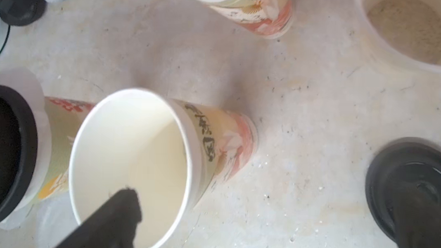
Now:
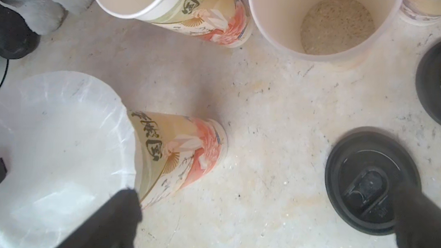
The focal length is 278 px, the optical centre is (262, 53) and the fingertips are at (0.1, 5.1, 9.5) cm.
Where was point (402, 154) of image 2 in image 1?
out of view
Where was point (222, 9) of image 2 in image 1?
out of view
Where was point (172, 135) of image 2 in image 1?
[220, 132]
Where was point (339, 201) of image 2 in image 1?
[383, 213]
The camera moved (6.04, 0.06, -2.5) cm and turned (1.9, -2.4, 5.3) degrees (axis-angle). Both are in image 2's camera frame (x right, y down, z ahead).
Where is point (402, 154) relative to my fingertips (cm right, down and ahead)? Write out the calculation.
Match in image 1: out of view, so can't triangulate
Depth by eye ≈ 26.9 cm
Right of the camera ≈ 13.5 cm
Down from the camera ≈ 9.2 cm
From the fingertips = (right, down, depth) − fingertips = (13.5, 9.2, 26.9) − (0.1, 5.1, 9.5) = (13.4, 4.1, 17.4) cm
Would closing now pinch that exact spot? no
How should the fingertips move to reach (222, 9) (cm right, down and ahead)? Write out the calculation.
Match in image 1: out of view, so can't triangulate
Depth by eye ≈ 27.5 cm
Right of the camera ≈ -4.0 cm
Down from the camera ≈ -4.1 cm
From the fingertips = (right, down, depth) − fingertips = (-4.0, -4.1, 27.5) − (0.1, 5.1, 9.5) = (-4.1, -9.2, 18.0) cm
Would closing now pinch that exact spot? no
